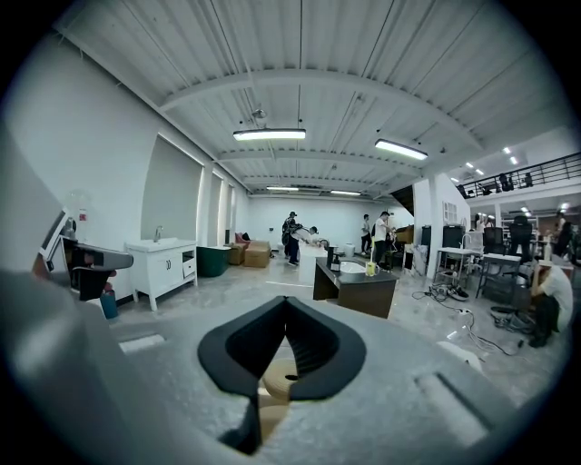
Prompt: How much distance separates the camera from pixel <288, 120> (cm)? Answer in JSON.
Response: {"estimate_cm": 194.0}

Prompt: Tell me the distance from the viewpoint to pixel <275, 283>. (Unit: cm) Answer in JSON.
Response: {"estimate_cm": 252.5}

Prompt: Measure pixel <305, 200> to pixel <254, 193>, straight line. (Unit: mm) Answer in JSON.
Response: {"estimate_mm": 1880}

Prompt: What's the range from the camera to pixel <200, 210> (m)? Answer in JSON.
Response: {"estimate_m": 2.945}

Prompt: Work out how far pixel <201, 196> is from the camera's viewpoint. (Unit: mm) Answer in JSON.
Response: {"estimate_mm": 2948}

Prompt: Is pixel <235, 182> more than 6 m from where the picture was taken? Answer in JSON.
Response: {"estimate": false}

